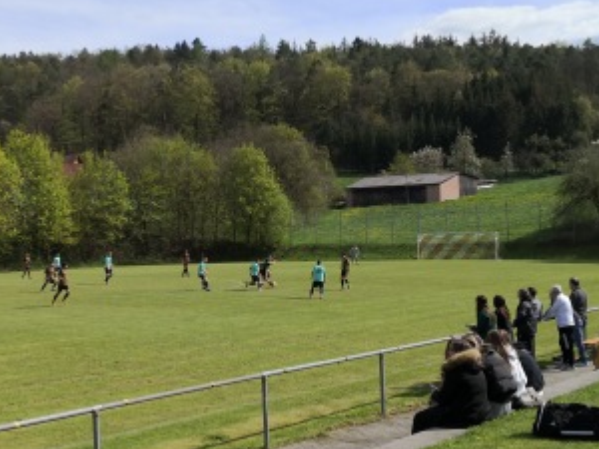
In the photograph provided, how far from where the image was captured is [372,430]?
11.9m

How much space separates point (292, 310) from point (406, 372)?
13.7m

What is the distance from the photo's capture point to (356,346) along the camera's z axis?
21237 millimetres

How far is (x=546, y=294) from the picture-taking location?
120 ft

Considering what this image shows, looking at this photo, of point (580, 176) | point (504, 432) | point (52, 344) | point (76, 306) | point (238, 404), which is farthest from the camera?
point (580, 176)

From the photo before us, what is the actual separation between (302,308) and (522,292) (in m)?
15.2

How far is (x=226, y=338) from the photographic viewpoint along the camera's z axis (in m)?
23.4

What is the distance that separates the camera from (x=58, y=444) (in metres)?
11.8

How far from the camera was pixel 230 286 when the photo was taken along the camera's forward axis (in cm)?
4425

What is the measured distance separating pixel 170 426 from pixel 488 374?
14.7ft

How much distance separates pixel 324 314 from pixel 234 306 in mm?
4525

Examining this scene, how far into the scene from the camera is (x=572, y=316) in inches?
658

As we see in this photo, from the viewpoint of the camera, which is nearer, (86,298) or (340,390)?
(340,390)

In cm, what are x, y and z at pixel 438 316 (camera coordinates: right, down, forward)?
(411, 277, 2807)

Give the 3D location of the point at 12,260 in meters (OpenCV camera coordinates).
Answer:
(-24.15, 3.03, 74.71)

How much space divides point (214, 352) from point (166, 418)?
729 cm

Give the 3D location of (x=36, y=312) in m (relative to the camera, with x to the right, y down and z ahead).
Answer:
(-9.23, 3.10, 31.23)

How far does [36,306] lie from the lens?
111 ft

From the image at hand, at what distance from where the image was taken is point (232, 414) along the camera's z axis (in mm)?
13664

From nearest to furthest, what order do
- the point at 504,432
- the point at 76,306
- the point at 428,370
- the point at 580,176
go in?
the point at 504,432, the point at 428,370, the point at 76,306, the point at 580,176

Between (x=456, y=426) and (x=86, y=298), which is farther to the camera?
(x=86, y=298)

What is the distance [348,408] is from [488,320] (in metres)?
3.82
